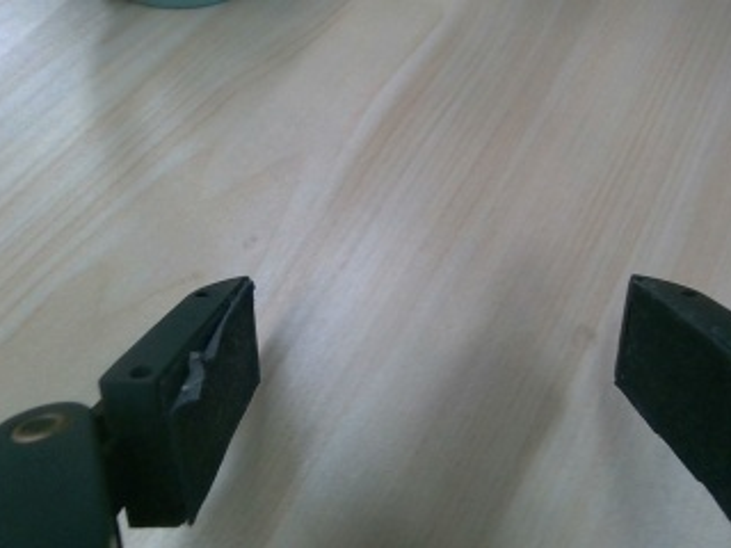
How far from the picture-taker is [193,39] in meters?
0.154

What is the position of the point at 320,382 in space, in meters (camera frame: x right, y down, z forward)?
(-0.010, 0.025, 0.115)

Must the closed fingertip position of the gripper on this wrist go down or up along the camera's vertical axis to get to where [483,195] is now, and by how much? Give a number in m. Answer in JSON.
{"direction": "up", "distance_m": 0.029}

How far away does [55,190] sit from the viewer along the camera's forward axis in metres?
0.133

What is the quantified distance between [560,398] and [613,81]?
0.103 metres

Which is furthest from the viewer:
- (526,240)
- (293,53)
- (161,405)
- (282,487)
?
(293,53)

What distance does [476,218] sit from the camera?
132 mm

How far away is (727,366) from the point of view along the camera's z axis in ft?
0.222

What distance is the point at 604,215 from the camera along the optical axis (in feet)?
0.436

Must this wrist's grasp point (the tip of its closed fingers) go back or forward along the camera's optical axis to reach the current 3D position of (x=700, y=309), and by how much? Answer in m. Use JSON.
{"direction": "back", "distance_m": 0.035}

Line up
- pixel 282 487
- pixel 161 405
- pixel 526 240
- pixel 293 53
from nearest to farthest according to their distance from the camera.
pixel 161 405
pixel 282 487
pixel 526 240
pixel 293 53

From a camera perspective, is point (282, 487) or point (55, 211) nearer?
point (282, 487)

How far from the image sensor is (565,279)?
4.96 inches

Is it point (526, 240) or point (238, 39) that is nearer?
point (526, 240)

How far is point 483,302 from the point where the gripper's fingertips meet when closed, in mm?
18

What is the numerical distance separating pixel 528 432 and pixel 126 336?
9.6 cm

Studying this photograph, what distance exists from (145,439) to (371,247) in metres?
0.076

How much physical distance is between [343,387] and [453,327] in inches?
1.18

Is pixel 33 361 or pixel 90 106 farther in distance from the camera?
pixel 90 106

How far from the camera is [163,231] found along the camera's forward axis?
0.129m

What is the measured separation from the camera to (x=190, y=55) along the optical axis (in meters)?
0.152

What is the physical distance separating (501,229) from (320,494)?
3.10 inches

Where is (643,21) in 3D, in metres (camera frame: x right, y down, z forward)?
(0.094, -0.086, 0.162)

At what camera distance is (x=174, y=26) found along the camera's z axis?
0.514ft

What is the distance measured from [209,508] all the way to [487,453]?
0.061m

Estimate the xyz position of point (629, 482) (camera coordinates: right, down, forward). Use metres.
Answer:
(0.059, 0.047, 0.108)

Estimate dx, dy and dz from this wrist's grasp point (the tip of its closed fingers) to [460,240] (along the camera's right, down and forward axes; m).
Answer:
(0.010, -0.016, 0.017)
